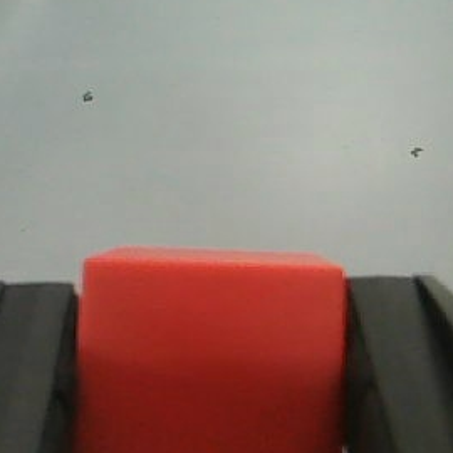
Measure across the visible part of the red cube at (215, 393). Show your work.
Real size ~ 3.5 cm
Edge pixels: (77, 389), (342, 398)
Size in the image = sqrt((342 - 77)**2 + (398 - 389)**2) = 265 px
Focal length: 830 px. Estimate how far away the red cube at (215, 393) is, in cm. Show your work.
Distance from the camera = focal length * real size / size in the image = 830 * 3.5 / 265 = 11.0 cm
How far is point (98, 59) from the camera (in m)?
1.948
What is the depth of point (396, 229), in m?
1.370
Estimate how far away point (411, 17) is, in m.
1.771
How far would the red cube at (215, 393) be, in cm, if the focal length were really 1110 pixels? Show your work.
Distance from the camera = focal length * real size / size in the image = 1110 * 3.5 / 265 = 14.7 cm
